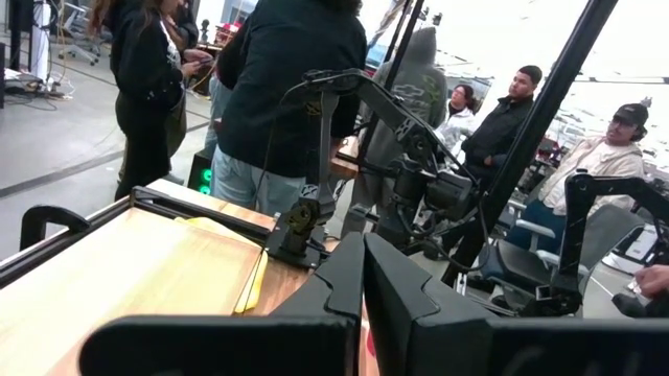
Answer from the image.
Question: In this picture, how far from the camera is the surface at (315, 197)? I need it in centimetres. Just the number.
Answer: 70.9

Question: How far off is the surface at (506, 281) from whoever took this picture? I need it in centimetres. Just the number.
Answer: 205.1

Question: camera to the surface at (335, 26) longer than camera to the surface at (577, 95)? (Y/N)
Answer: N

Question: Of the surface at (544, 85) and the surface at (79, 251), which lies nearer to the camera?
Answer: surface at (79, 251)

